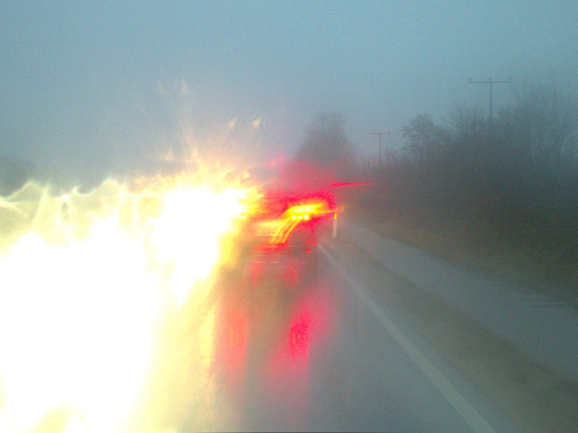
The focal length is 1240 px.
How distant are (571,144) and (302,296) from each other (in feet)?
94.6

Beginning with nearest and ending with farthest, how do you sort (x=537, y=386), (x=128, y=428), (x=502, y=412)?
(x=128, y=428) → (x=502, y=412) → (x=537, y=386)

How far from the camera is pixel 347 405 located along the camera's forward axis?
29.0ft

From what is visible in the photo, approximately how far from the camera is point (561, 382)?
1105cm

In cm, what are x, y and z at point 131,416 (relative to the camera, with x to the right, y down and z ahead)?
(-110, 138, 860)

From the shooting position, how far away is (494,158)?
117ft

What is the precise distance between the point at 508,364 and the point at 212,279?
10.1 meters

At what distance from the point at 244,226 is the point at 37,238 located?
232 inches

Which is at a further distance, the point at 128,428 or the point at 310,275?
the point at 310,275

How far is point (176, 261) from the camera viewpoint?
69.0ft

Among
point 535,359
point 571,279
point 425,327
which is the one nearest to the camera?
point 535,359

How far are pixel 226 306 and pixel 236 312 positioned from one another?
0.20 metres

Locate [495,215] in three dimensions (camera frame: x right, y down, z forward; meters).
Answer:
(5.87, -0.03, 35.19)

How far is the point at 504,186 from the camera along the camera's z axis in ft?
112

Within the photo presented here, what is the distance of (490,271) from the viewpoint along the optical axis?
28328 mm

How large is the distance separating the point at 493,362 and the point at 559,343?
2112mm

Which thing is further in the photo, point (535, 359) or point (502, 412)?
point (535, 359)

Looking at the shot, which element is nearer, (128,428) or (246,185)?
(128,428)

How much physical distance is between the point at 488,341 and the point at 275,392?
293 inches

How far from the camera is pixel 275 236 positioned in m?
21.1

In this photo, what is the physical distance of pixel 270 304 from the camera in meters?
21.3

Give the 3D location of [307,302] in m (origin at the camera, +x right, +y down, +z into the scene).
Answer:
(0.33, 1.46, 21.09)

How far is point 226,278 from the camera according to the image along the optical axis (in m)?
21.1
